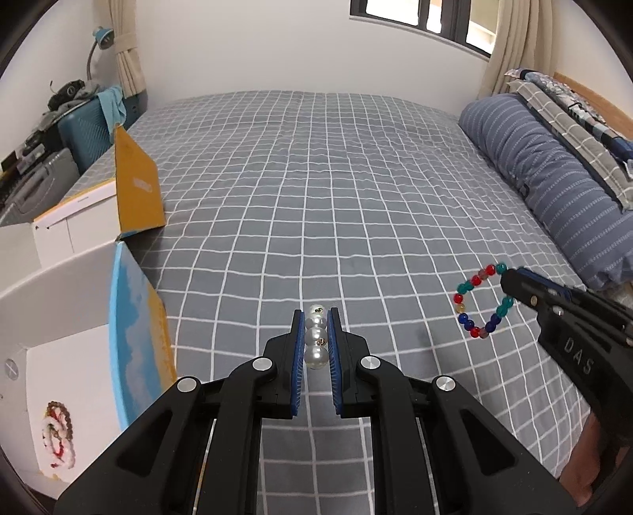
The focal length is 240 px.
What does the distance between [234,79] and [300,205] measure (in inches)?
34.24

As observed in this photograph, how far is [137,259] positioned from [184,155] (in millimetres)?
396

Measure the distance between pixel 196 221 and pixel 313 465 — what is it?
15.41 inches

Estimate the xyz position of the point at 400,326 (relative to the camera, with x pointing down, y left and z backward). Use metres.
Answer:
(0.077, -0.101, -0.266)

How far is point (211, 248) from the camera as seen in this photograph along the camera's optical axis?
33.4cm

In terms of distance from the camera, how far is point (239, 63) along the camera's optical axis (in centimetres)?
76.3

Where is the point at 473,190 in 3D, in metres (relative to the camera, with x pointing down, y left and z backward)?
(-0.187, -0.426, -0.533)

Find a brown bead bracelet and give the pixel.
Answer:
(59, 416)

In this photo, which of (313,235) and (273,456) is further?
(313,235)

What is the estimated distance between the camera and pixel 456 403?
0.167ft

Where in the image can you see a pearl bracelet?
[317,341]

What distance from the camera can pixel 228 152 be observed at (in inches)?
22.76

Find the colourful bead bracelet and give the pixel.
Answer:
(483, 301)

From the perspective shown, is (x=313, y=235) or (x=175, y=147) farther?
(x=175, y=147)

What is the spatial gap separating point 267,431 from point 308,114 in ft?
2.908

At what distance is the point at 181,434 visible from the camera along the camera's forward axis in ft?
0.134

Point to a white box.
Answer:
(59, 396)

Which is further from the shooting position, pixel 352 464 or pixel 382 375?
pixel 352 464

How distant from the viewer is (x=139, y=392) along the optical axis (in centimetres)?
12.1

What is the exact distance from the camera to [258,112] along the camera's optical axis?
2.439 ft

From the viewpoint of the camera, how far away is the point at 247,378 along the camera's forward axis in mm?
66
